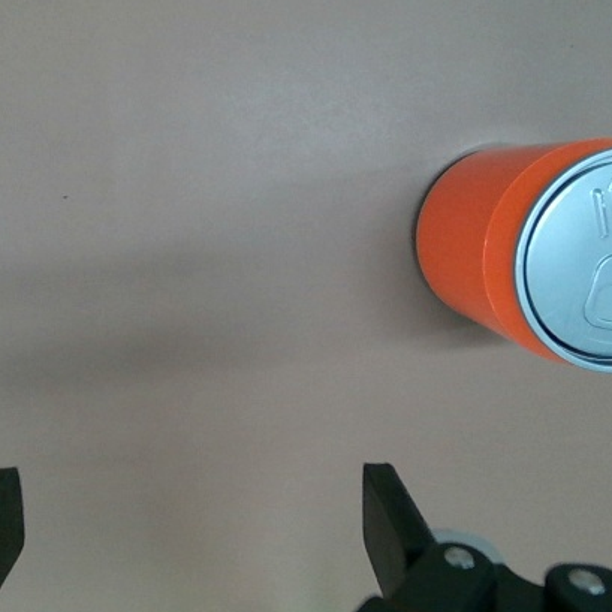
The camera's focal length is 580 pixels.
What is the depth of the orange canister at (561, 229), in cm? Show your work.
Physical span ≈ 16.1 cm
Edges: (561, 144), (561, 359)
Span in pixels = 359 - 144 = 215 px
Depth = focal length * physical span / span in pixels = 580 * 16.1 / 215 = 43.4 cm
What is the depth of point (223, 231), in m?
0.614
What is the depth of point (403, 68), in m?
0.587
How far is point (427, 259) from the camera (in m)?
0.582
